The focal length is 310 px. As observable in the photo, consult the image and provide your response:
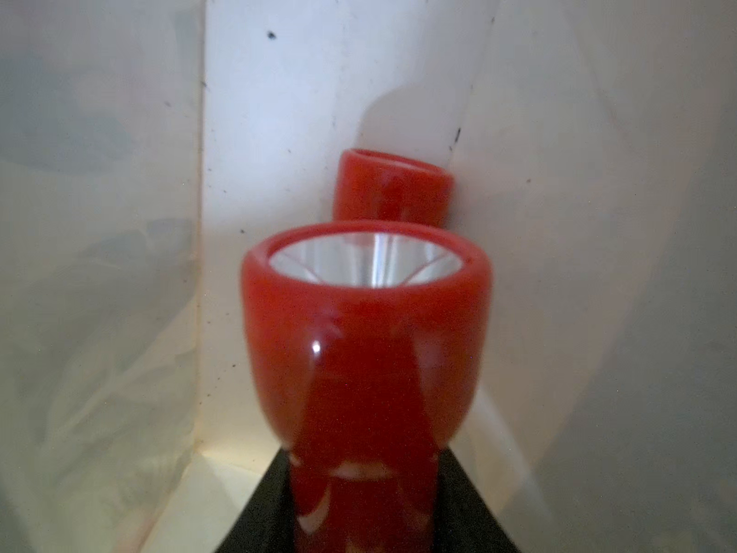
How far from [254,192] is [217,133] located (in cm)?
2.1

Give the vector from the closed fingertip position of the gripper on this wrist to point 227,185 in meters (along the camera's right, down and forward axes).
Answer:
(-0.051, -0.081, 0.014)

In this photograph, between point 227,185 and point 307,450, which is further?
point 227,185

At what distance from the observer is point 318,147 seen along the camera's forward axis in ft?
0.34

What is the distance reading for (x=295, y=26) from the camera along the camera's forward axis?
8.9cm

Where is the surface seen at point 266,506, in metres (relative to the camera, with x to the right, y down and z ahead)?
(-0.023, 0.048, 0.069)

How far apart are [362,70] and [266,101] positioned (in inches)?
1.25

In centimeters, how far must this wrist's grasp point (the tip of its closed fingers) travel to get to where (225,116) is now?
11.0

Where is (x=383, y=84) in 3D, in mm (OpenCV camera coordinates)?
(4, -55, 96)

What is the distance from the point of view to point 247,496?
167 mm

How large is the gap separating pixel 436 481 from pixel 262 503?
0.04 metres

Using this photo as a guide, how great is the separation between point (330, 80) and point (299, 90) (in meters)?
0.01

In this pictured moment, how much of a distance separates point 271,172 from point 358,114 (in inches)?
1.37

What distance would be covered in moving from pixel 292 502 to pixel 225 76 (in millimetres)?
118

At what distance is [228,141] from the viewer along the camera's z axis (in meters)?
0.10

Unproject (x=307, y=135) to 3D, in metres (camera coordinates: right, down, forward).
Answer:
(-0.021, -0.044, 0.102)

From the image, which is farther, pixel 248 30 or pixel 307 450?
pixel 248 30

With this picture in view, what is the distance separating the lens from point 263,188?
109 mm

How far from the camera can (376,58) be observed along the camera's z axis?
9.3cm

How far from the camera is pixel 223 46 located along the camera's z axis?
9.1 cm

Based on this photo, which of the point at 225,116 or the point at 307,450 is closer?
the point at 307,450

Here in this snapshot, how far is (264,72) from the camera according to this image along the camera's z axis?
94mm

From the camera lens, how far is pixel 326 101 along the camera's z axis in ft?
0.32
